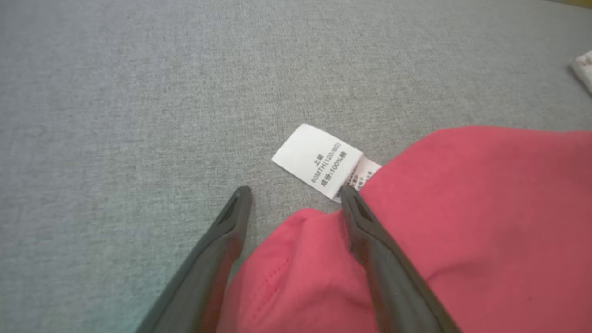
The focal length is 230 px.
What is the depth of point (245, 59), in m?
0.13
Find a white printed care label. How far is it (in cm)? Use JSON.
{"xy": [317, 157], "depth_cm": 10.5}
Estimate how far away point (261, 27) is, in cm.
14.1
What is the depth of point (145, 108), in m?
0.11
